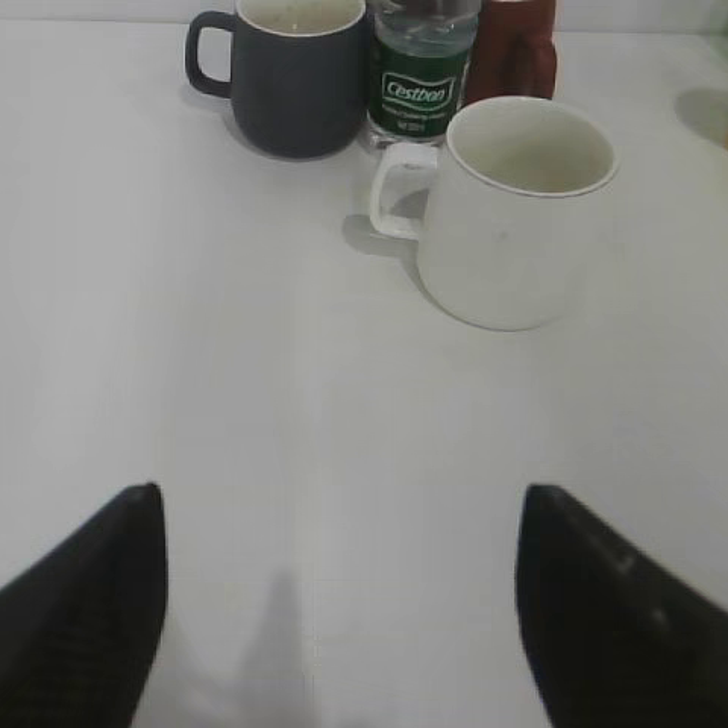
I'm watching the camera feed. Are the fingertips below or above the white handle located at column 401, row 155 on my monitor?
Below
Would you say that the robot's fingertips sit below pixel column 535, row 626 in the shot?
No
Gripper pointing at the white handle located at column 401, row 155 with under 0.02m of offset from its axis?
No
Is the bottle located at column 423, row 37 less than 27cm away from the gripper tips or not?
No
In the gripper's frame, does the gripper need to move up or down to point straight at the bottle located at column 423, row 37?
Up
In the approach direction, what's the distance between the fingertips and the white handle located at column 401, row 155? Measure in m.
About 0.287m
